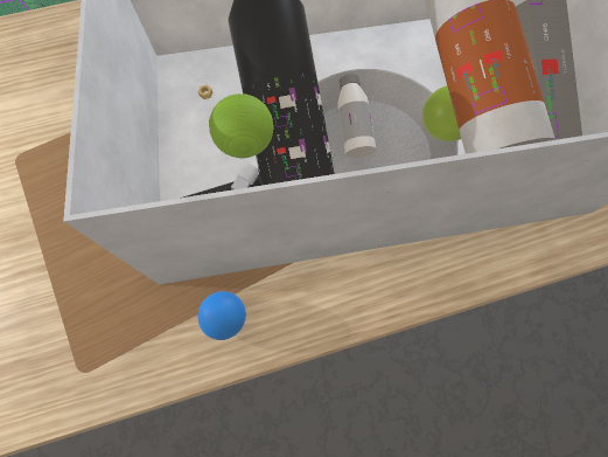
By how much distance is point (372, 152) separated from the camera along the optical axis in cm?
57.7

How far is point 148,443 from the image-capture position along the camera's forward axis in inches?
42.29

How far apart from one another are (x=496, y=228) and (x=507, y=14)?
10.60 inches

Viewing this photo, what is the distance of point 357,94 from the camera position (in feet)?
1.843

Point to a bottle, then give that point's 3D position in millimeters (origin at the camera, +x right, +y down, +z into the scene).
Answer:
(355, 118), at (71, -152, 555)

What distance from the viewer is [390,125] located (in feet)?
2.002

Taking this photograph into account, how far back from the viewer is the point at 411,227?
1.606 feet

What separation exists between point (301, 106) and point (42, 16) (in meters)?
0.605

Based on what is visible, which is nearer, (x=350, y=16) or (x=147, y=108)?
(x=147, y=108)

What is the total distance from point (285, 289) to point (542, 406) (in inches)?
36.87

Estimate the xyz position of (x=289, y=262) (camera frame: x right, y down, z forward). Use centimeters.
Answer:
(-1.8, 4.5, 54.1)

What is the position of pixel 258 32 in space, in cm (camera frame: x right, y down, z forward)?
(-4.7, -20.5, 41.6)

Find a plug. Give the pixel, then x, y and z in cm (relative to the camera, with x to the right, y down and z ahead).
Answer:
[245, 177], at (-7.3, -6.4, 50.4)

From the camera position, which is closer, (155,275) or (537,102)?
(537,102)

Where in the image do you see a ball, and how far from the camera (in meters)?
(222, 316), 0.465 meters

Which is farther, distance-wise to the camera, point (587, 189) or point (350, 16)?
point (350, 16)

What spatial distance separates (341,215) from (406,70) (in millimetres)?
364

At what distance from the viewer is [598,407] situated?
107.6 centimetres

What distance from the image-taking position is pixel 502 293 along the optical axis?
1.713ft

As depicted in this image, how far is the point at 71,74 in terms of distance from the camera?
671mm
